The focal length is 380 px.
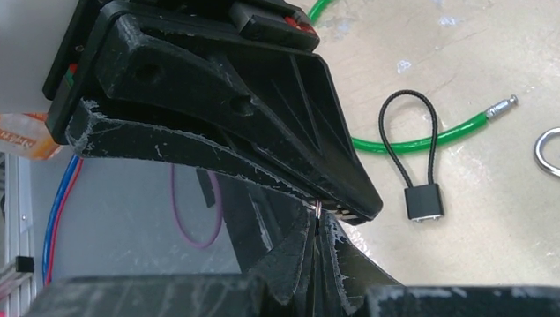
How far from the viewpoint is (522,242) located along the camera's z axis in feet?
1.027

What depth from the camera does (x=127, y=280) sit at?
0.036m

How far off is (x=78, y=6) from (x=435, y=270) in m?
0.343

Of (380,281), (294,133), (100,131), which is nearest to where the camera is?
(380,281)

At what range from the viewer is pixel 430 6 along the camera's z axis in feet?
1.413

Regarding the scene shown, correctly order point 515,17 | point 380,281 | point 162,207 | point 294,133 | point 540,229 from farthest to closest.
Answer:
point 162,207 → point 515,17 → point 540,229 → point 294,133 → point 380,281

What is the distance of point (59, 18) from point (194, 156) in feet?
0.200

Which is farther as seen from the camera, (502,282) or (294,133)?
(502,282)

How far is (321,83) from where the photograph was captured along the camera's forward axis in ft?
0.596

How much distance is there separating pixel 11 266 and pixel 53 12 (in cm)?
73.6

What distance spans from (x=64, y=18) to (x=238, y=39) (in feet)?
0.175

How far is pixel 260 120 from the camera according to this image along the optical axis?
14.0 centimetres

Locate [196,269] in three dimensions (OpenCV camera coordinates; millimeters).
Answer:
(-105, 142, 506)

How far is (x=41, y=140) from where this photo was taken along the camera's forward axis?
734mm

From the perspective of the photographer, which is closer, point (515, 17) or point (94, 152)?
point (94, 152)

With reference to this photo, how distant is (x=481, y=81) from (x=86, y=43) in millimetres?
369

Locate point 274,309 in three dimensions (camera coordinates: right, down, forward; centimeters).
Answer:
(0.0, 1.6, 4.1)

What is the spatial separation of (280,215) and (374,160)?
0.426ft

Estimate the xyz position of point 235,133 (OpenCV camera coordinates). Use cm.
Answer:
(-1.6, -0.9, 14.3)

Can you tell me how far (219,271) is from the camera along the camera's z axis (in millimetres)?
484

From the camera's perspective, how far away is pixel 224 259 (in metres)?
0.485

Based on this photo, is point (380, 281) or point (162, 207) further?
point (162, 207)

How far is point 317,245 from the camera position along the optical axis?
10.6 cm
